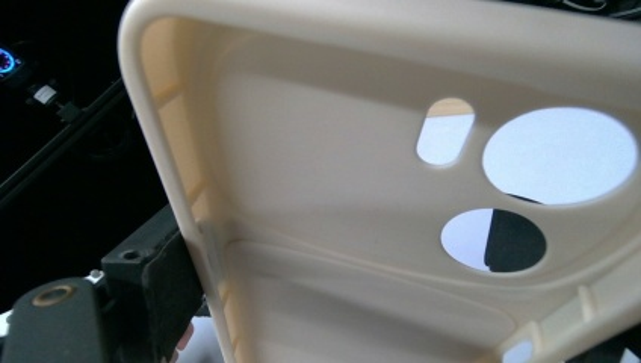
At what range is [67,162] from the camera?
935mm

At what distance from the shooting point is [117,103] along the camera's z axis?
0.964 meters

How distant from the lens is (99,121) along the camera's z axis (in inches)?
37.02

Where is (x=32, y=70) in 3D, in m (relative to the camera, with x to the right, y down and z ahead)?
(-0.764, -0.295, 0.868)

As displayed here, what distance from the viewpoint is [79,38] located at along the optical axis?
3.064ft

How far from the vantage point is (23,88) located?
0.864m

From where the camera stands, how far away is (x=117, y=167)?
101.7 centimetres

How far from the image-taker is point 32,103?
88.8cm

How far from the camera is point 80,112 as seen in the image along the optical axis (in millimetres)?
912

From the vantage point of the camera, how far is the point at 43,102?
2.892 ft
